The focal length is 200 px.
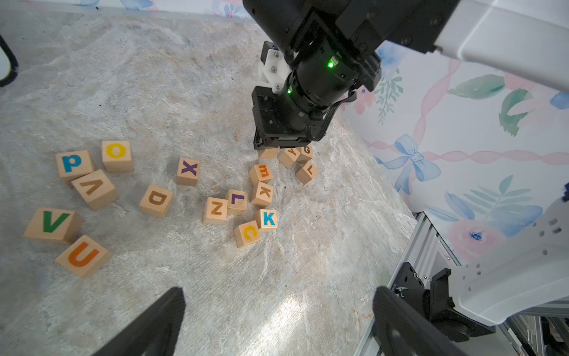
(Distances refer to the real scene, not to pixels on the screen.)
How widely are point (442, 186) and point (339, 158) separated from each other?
318 mm

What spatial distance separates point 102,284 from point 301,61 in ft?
1.054

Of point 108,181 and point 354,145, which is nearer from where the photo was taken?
point 108,181

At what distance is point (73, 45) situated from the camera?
1.020 ft

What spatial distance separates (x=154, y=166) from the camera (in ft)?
0.989

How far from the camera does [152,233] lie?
0.269 m

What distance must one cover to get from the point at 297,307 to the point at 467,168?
541mm

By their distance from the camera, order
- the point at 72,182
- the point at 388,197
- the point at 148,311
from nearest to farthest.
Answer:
the point at 148,311 → the point at 72,182 → the point at 388,197

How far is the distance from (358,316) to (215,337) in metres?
0.262

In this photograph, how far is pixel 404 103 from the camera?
1.819 ft

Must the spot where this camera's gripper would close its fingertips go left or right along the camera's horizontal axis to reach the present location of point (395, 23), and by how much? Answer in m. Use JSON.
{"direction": "right", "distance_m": 0.076}

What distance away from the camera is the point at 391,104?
1.893 ft

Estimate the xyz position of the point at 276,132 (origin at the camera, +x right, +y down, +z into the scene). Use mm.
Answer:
(-5, -59, 254)

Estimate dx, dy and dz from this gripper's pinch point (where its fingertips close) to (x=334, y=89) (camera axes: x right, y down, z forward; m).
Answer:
(0.053, -0.135, 0.099)

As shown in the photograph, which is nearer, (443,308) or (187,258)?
(187,258)

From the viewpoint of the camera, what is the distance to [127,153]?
263mm

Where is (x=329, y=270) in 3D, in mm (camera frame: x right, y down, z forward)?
(93, 160, 380)

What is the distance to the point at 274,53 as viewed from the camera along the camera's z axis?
286mm

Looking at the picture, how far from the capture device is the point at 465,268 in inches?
12.24

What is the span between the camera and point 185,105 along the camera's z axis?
364mm

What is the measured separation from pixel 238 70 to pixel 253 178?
0.263 m

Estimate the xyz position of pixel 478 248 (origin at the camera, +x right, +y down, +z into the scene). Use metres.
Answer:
(0.561, 0.178, 0.561)

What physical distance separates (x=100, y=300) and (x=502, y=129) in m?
0.772

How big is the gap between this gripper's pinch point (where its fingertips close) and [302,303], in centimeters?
27.8

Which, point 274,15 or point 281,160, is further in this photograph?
point 281,160

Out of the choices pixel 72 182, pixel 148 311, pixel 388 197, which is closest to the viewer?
pixel 148 311

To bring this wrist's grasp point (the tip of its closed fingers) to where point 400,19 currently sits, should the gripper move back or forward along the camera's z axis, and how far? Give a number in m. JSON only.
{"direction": "forward", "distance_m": 0.035}
